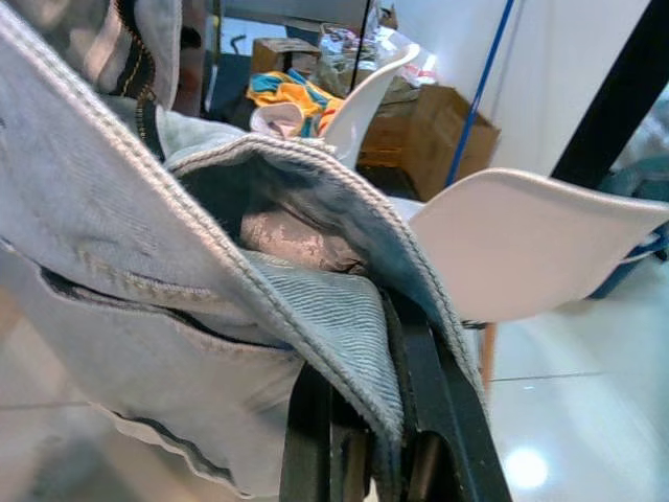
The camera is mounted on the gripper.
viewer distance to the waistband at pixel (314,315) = 7 cm
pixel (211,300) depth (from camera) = 8 cm
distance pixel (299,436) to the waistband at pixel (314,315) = 2 cm
